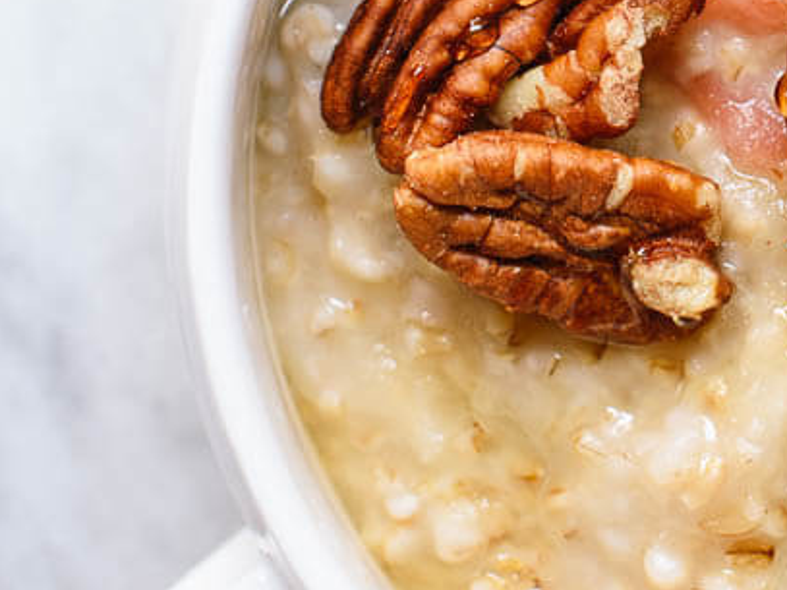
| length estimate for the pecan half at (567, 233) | 29 millimeters |
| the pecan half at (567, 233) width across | 15 millimeters |
